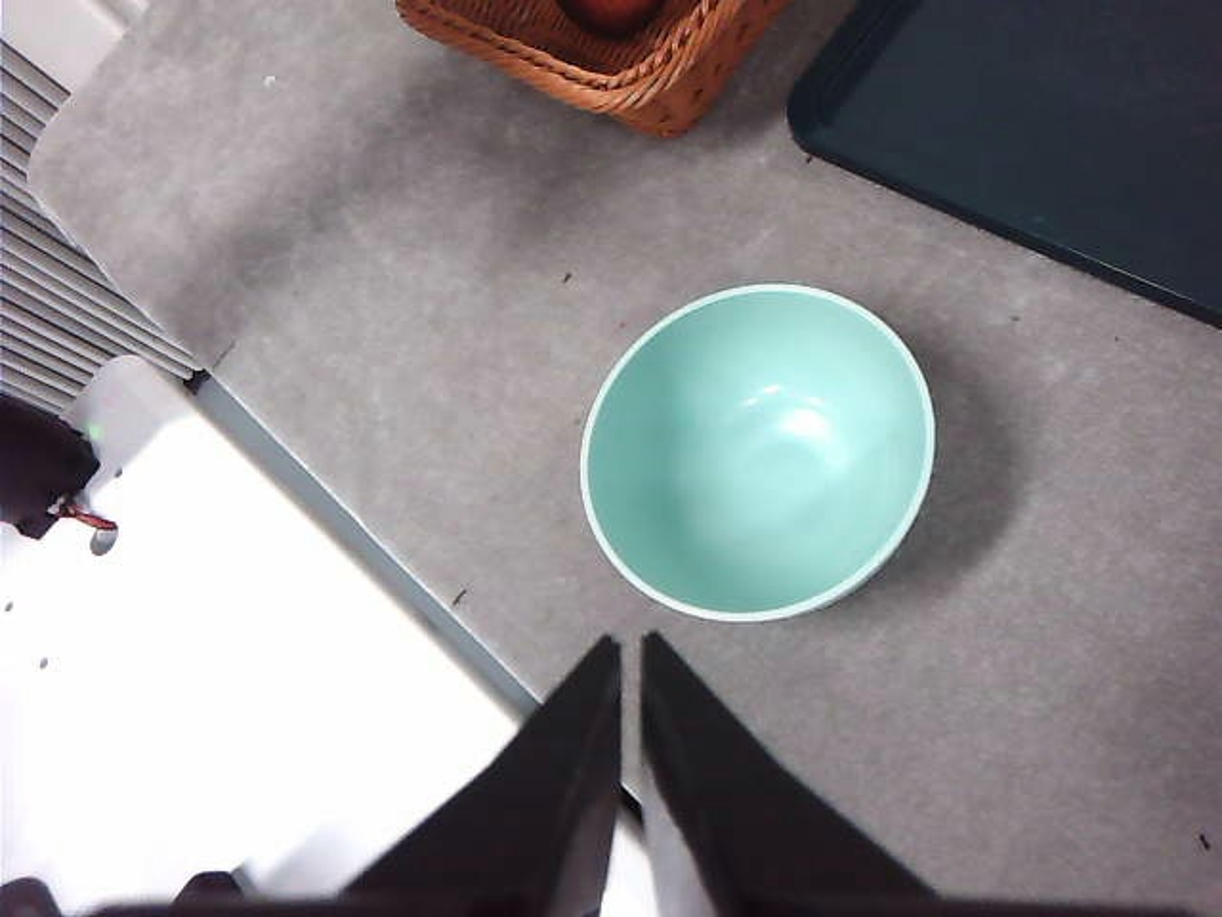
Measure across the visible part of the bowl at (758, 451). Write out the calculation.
Actual size ≈ 11.5 cm
Edges: (581, 452), (932, 452)
Size in pixels = 932 − 581 = 351 px
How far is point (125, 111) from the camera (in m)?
0.612
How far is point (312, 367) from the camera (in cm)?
45.2
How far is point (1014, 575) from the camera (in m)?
0.293
